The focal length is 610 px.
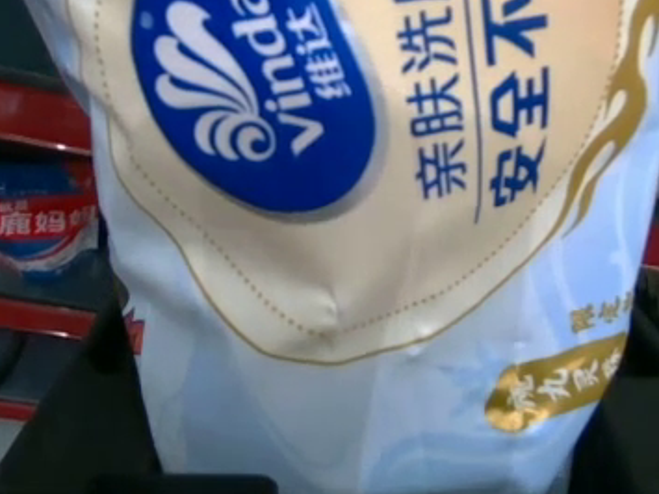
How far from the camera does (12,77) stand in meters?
0.375

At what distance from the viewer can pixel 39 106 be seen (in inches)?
15.00

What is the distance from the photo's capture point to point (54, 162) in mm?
616

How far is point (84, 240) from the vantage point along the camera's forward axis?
0.728 m

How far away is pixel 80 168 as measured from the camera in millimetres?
624

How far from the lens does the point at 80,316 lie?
73.8cm

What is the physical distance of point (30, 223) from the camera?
0.664 meters
